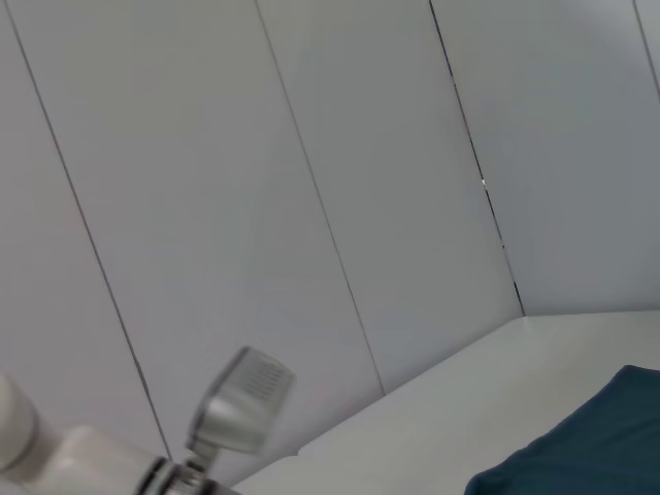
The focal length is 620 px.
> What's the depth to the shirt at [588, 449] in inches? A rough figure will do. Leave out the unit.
28
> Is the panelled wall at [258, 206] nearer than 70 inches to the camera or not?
Yes
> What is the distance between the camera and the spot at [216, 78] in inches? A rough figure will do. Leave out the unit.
39
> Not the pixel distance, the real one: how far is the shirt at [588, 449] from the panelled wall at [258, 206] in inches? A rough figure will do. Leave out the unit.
24
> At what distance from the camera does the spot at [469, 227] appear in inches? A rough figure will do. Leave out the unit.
51
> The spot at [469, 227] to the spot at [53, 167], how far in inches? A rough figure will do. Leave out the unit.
31
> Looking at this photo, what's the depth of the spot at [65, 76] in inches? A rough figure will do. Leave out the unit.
35
